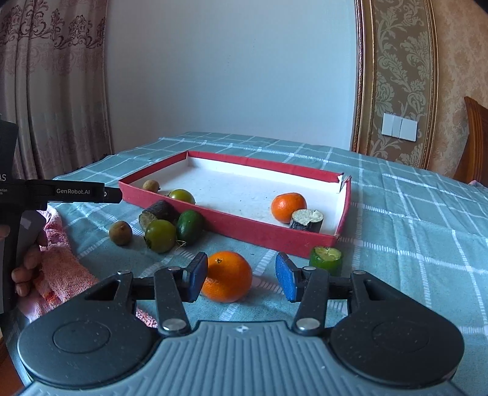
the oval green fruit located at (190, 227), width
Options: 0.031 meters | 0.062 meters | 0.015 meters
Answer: 0.031 meters
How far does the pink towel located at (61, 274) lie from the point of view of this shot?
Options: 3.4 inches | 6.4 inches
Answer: 6.4 inches
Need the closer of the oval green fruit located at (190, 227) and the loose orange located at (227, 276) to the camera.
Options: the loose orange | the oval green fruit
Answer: the loose orange
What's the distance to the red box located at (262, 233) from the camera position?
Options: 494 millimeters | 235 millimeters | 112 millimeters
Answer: 235 millimeters
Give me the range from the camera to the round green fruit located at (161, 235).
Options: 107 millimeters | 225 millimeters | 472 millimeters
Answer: 225 millimeters
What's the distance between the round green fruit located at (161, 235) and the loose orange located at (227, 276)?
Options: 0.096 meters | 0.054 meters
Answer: 0.096 meters
